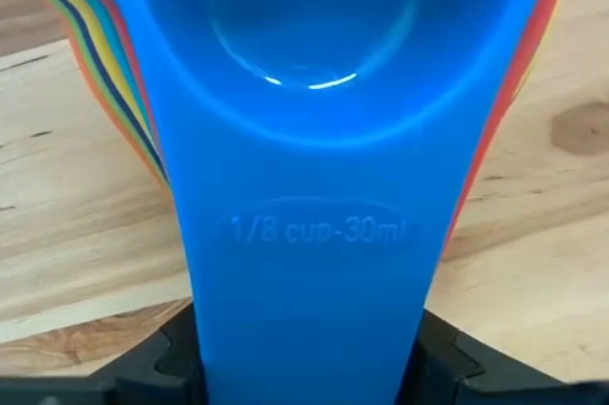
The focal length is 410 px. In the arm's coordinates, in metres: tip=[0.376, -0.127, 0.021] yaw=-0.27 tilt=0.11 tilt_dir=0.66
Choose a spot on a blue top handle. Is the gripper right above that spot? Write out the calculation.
Blue top handle: pixel (307, 287)
Going straight down, the gripper lands at: (301, 298)
Gap right in the image: about -0.006 m
Gap up in the image: about 0.021 m
Image right, in the arm's axes = (cos(yaw), sin(yaw)) = (cos(-0.27), sin(-0.27)) = (0.964, -0.267)
Image up, in the arm's axes = (-sin(yaw), cos(yaw)) = (0.267, 0.964)
Move = gap right * image right + gap up * image up = -0.006 * (0.964, -0.267) + 0.021 * (0.267, 0.964) = (0.000, 0.022) m
Target = tip + move = (0.376, -0.127) + (0.000, 0.022) = (0.376, -0.105) m
Distance to move = sqrt(0.000^2 + 0.022^2) = 0.022 m
Lined up (within 0.02 m)? 0.022 >= 0.02, so no
